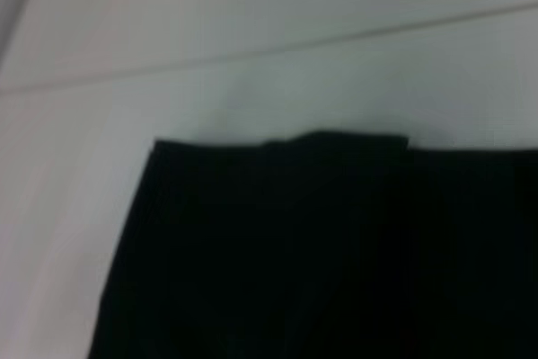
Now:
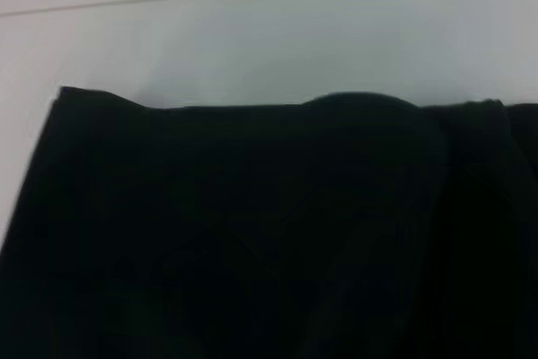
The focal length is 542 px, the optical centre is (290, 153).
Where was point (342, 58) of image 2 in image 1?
[402, 89]
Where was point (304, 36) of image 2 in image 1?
[367, 69]
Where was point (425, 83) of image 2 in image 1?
[477, 111]
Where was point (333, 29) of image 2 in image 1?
[392, 61]
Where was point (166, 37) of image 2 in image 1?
[247, 74]
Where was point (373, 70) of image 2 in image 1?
[430, 100]
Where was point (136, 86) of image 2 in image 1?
[226, 121]
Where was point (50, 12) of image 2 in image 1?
[148, 54]
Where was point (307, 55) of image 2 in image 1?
[370, 87]
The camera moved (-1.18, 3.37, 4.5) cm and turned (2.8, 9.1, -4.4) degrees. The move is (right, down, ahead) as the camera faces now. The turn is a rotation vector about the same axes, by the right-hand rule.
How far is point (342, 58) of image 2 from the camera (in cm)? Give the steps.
Match in image 1: (402, 89)
Lens distortion: small
With the camera's turn undone = (402, 89) rotated by (-2.8, -9.1, 4.4) degrees = (318, 122)
Parallax in y = 122 - 58 = 64 px
Pixels from centre = 122 - 153 = -31 px
Depth = (focal length * move down - pixels from centre * move ahead) / parallax = (542 * 3.37 - (-31) * 4.5) / 64 = (1826.54 - (-139.5)) / 64 = 1966.04 / 64 = 30.7 cm
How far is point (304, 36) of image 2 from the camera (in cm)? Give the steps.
Match in image 1: (367, 69)
Lens distortion: small
With the camera's turn undone = (367, 69) rotated by (-2.8, -9.1, 4.4) degrees = (285, 99)
Parallax in y = 99 - 36 = 63 px
Pixels from centre = 99 - 153 = -54 px
Depth = (focal length * move down - pixels from centre * move ahead) / parallax = (542 * 3.37 - (-54) * 4.5) / 63 = (1826.54 - (-243)) / 63 = 2069.54 / 63 = 32.8 cm
